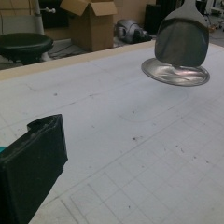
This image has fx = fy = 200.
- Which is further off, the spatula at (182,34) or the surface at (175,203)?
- the spatula at (182,34)
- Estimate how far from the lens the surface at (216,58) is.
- 50.7 centimetres
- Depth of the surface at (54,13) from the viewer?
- 242.0 centimetres
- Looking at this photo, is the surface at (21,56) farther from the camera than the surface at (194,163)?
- yes
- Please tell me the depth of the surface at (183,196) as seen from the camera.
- 18.4 centimetres
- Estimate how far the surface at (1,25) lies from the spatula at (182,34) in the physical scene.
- 179.6 centimetres
